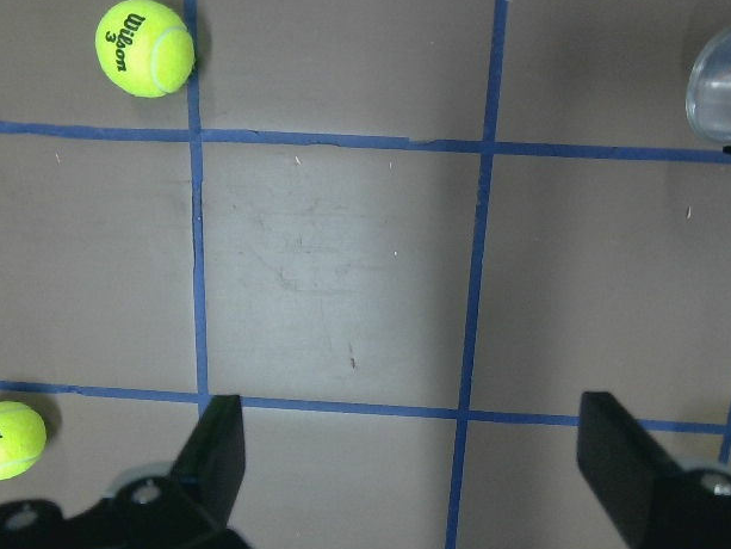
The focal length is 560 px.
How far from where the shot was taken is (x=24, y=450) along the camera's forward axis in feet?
1.602

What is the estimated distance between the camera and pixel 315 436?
1.703 ft

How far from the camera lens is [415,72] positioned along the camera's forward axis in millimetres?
432

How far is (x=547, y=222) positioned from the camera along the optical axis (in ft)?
1.498

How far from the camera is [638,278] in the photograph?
1.524 feet

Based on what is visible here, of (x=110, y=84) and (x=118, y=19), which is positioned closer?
(x=118, y=19)

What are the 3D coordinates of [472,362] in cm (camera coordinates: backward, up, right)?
(-49.2, -7.7, 9.5)

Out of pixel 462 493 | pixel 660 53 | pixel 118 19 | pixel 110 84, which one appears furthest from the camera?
pixel 462 493

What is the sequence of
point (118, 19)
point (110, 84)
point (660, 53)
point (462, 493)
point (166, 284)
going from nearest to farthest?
point (118, 19) < point (660, 53) < point (110, 84) < point (166, 284) < point (462, 493)

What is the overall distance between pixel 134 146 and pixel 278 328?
0.636ft

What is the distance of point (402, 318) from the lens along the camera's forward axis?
485mm

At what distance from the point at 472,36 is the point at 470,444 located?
35.0 cm

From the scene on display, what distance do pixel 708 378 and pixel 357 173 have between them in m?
0.353

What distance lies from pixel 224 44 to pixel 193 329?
0.241 metres

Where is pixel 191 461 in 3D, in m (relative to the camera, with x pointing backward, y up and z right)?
(-0.112, -0.037, -0.035)

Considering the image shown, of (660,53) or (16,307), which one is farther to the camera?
(16,307)

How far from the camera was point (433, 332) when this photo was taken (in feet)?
1.598

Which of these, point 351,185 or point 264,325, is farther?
point 264,325

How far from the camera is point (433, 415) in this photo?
1.664ft

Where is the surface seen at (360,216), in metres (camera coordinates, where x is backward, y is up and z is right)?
(-0.464, 0.048, -0.004)

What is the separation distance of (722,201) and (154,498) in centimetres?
48.4

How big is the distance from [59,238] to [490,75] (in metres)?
0.386

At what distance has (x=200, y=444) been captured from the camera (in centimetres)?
11.8
